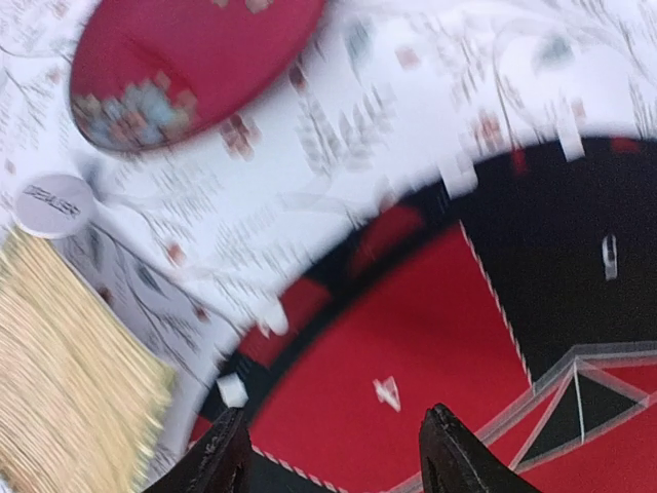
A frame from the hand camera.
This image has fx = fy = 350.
The separation between the fingertips and the white round button measures 6.8 inches.
